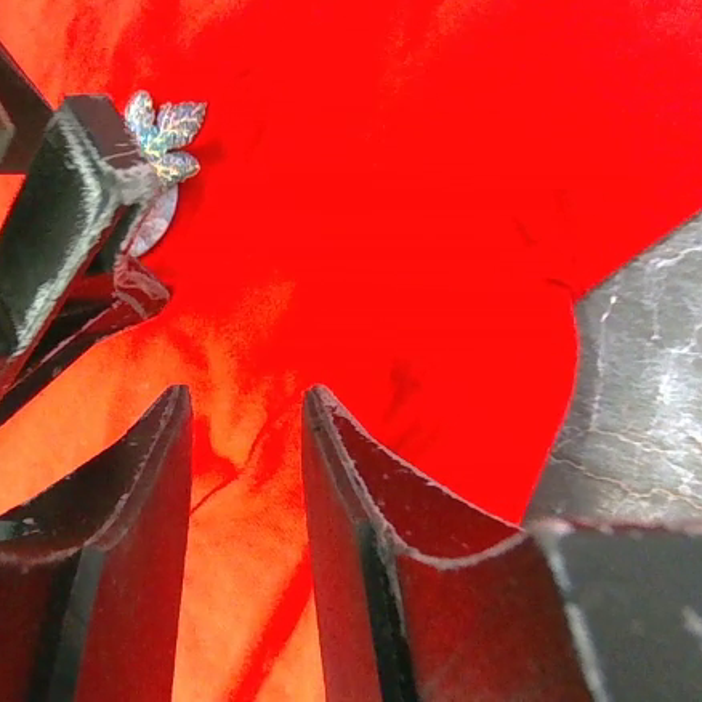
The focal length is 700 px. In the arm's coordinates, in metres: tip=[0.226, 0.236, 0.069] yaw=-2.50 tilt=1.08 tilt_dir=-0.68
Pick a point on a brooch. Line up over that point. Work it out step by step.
Brooch: at (164, 132)
Where the gripper would land: (332, 403)
Error right in the picture: about -0.055 m
Error up in the picture: about 0.090 m
Picture right, in the arm's axes = (cos(yaw), sin(yaw)) = (cos(-2.50), sin(-2.50)) = (-0.801, -0.598)
Picture up, in the arm's axes = (-sin(yaw), cos(yaw)) = (0.598, -0.801)
Move = error right * picture right + error up * picture up = -0.055 * (-0.801, -0.598) + 0.090 * (0.598, -0.801) = (0.098, -0.039) m
New position = tip + move = (0.226, 0.236) + (0.098, -0.039) = (0.324, 0.197) m
Distance to move = sqrt(0.098^2 + (-0.039)^2) = 0.105 m
Lined up before the move (within 0.02 m)? 0.105 >= 0.02, so no
